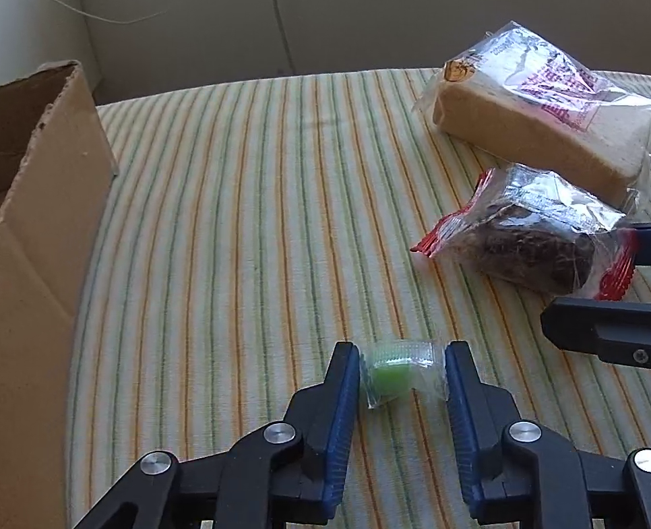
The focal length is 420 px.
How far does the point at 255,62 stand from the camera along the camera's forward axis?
1.829ft

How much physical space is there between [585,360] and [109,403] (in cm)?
17.0

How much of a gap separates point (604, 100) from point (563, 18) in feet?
1.748

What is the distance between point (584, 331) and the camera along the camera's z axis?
0.109 meters

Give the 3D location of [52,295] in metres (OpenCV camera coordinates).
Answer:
(-0.099, 0.012, 0.126)

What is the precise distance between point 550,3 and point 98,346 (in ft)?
2.346

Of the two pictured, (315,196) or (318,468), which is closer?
(318,468)

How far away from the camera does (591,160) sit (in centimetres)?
15.0

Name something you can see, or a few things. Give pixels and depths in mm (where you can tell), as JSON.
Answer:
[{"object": "small green candy", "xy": [391, 381], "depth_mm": 117}, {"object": "open cardboard box", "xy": [18, 272]}, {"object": "striped tablecloth", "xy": [247, 218], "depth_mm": 173}]

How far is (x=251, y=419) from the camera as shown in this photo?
12.3 cm

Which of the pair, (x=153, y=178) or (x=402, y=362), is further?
(x=153, y=178)

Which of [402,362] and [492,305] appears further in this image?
[492,305]

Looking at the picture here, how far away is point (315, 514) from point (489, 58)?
0.664ft

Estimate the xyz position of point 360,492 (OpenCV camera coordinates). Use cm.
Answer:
(0.8, 6.7, 10.8)

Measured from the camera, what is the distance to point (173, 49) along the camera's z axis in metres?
0.527

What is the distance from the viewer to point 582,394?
0.118 m

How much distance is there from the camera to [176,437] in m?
0.120

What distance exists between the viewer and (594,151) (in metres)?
0.147
